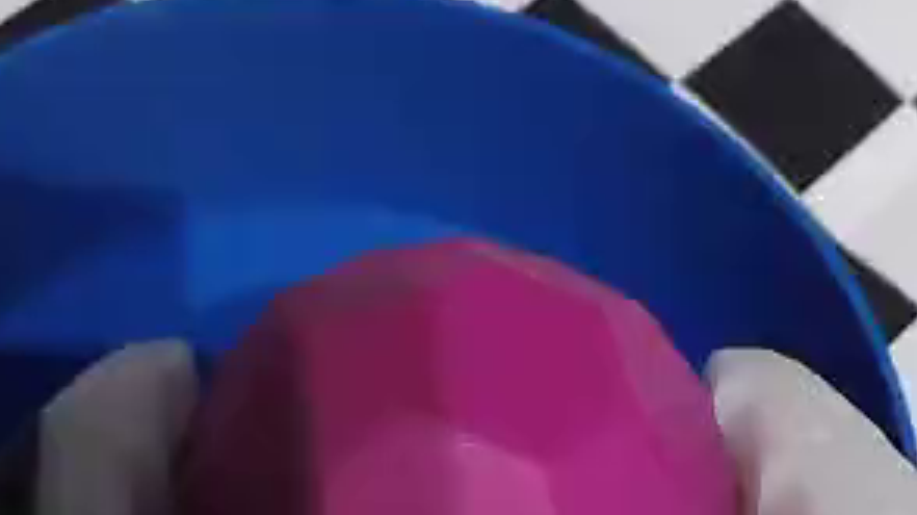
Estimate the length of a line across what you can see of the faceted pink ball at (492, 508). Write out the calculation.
Physical size: about 3.6 cm
Edges: (182, 508), (734, 508)
Size in the image = 734 - 182 = 552 px
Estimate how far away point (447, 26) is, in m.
0.156
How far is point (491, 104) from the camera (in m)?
0.165
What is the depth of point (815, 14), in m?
0.208
